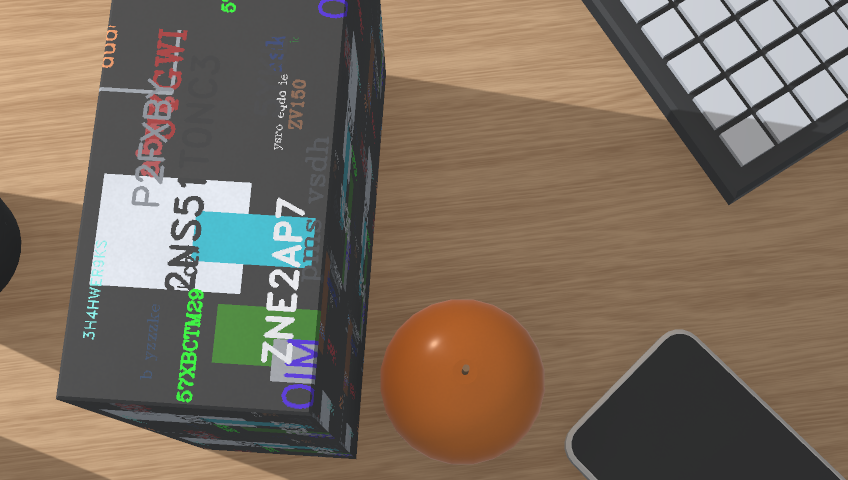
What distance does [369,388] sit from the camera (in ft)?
1.540

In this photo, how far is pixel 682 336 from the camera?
0.466m

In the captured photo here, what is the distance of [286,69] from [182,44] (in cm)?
2.8

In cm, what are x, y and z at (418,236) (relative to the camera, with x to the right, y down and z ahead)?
(-0.2, -0.1, 48.4)

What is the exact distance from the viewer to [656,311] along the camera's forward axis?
0.477 m

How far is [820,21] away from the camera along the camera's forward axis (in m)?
0.490

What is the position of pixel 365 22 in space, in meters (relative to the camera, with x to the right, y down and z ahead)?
(-0.018, -0.069, 0.363)

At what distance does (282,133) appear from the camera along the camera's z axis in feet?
0.947

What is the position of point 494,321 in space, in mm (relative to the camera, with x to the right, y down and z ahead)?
(26, 30, 425)

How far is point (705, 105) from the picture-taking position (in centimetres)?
48.1

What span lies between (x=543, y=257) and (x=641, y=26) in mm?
108

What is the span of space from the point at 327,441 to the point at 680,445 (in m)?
0.163

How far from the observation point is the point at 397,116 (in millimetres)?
497

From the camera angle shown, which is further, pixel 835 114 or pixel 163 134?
pixel 835 114

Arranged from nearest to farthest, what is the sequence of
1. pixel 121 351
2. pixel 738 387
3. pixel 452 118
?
pixel 121 351 → pixel 738 387 → pixel 452 118

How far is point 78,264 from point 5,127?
0.793 feet

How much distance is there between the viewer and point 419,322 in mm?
428

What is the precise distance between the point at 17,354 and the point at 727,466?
0.290m

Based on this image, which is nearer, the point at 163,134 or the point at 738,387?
the point at 163,134

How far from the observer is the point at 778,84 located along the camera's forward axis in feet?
1.585

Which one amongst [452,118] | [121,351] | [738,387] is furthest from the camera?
[452,118]

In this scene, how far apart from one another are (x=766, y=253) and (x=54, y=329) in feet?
0.978

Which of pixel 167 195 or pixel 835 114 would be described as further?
pixel 835 114
